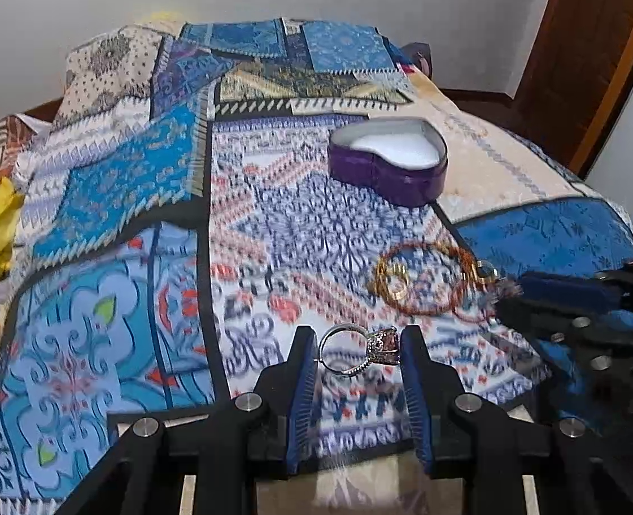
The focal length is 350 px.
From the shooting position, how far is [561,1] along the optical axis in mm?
1208

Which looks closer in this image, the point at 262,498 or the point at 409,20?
the point at 262,498

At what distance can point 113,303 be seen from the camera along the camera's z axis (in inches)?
6.41

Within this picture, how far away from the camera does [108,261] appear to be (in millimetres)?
176

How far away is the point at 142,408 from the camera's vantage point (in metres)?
0.147

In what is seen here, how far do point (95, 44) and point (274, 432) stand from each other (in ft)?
2.450

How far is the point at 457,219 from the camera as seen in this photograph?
9.51 inches

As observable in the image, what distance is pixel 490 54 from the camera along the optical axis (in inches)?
65.09

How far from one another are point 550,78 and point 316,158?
204.8cm

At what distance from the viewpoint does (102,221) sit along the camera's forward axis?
0.256m

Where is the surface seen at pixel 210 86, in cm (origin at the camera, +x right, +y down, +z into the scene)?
(-12.9, -19.8, 36.1)

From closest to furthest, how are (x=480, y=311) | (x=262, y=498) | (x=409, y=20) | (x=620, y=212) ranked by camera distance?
(x=262, y=498) < (x=480, y=311) < (x=620, y=212) < (x=409, y=20)

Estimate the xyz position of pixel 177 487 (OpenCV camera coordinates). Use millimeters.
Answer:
(-35, 54, 65)

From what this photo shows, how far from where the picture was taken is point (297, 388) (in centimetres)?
8.7

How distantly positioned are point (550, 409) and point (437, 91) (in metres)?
0.717

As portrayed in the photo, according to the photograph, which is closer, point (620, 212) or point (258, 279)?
point (258, 279)

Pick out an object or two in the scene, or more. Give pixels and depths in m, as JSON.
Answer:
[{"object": "pink stone", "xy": [387, 346], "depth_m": 0.121}]

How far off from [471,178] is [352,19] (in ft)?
4.806
